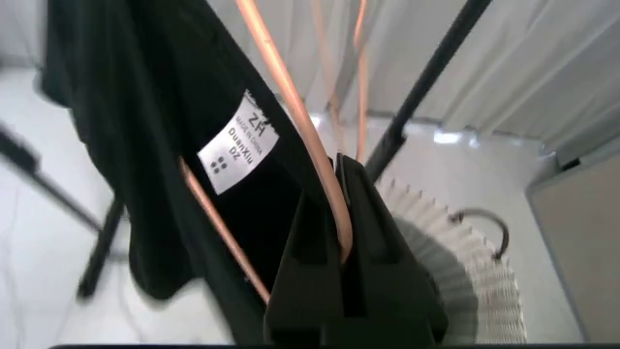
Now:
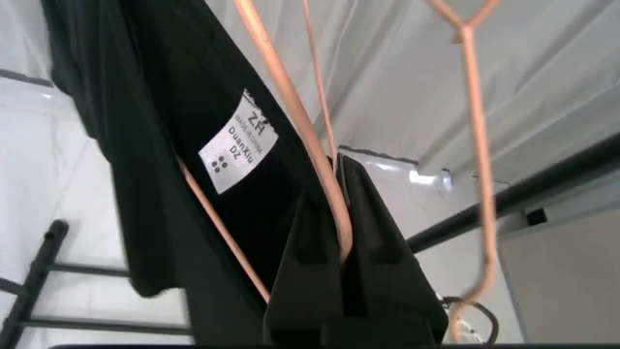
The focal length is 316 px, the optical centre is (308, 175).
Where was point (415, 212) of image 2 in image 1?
[440, 171]
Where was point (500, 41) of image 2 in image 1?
out of view
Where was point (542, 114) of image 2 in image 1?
[560, 54]
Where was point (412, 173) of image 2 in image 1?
[436, 133]
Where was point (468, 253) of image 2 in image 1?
[497, 205]
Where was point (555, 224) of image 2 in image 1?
[587, 166]
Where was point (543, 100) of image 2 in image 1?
[559, 38]
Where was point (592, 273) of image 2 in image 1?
out of view
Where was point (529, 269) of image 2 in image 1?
[562, 216]
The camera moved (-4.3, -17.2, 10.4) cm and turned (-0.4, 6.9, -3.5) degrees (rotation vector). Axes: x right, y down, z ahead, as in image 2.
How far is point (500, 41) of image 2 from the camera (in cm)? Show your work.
Match in image 1: out of view, so can't triangulate
Depth ≈ 90.8 cm
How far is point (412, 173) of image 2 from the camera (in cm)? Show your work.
Match in image 1: (436, 133)
Lens distortion: small
With the camera's turn undone = (436, 133) rotated by (0.4, -6.9, 3.5) degrees = (396, 139)
Disparity in y = 139 - 173 = -34 px
Pixels from centre = 139 - 175 = -36 px
Depth = (focal length * move down - pixels from centre * move ahead) / disparity = (316 * (-17.2) - (-36) * 10.4) / (-34) = (-5435.2 - (-374.4)) / (-34) = -5060.8 / (-34) = 148.8 cm
